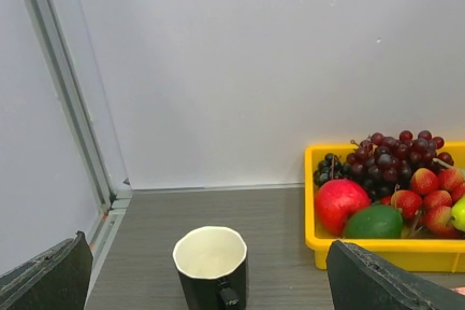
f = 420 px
What's the forward offset of the black cup from the fingertips along the tool axis, in centimeters?
19.4 centimeters
